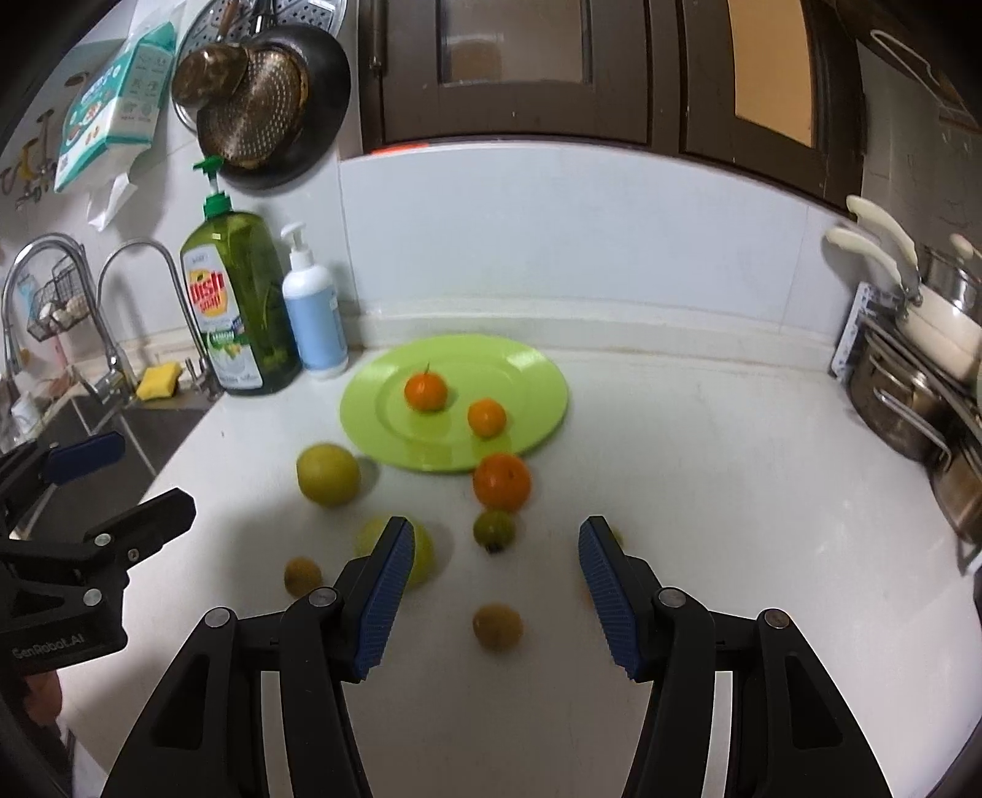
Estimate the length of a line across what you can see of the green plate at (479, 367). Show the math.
True size ≈ 21.6 cm
Edges: (341, 403), (567, 403)
Size in pixels = 567 − 341 = 226 px
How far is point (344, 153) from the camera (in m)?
0.335
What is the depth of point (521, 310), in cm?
44.1
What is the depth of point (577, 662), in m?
0.183
